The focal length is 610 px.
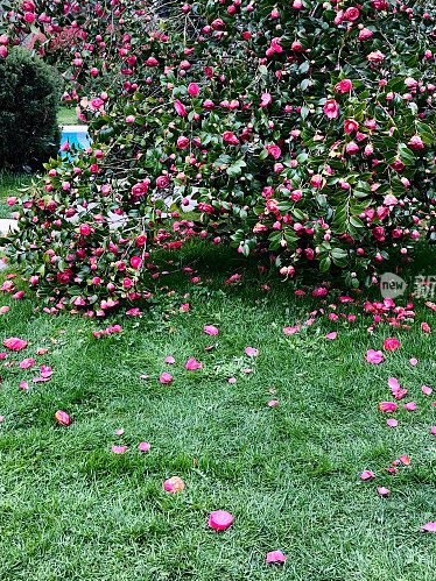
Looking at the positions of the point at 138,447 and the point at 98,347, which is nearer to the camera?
the point at 138,447

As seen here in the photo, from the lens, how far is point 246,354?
2549 mm

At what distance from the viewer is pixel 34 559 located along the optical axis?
1551 mm

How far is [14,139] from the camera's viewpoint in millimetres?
6296

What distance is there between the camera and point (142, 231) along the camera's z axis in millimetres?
2671

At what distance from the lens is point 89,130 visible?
294 centimetres

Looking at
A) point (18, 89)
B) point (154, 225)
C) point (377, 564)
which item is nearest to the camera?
point (377, 564)

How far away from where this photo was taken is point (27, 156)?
21.5 ft

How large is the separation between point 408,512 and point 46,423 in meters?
1.21

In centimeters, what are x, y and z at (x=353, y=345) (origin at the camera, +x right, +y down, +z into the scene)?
(58, 23, 259)

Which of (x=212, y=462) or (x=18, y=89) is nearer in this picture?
(x=212, y=462)

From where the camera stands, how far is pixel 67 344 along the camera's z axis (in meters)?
2.63

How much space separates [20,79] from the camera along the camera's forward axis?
6128 millimetres

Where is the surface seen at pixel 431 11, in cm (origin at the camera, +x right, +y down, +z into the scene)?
(104, -137, 292)

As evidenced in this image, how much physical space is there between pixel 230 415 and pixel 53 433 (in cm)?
60

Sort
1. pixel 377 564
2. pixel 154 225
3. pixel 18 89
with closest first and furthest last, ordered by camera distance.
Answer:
1. pixel 377 564
2. pixel 154 225
3. pixel 18 89

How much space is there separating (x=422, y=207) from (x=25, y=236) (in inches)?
76.6

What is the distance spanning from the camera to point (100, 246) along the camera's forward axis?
2.79 m

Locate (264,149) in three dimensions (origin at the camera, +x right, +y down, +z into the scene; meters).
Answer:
(0.20, -0.62, 2.64)

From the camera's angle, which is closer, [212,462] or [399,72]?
[212,462]

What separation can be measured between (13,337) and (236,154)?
4.22ft

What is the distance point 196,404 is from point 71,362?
59 cm

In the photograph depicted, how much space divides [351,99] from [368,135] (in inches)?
6.7
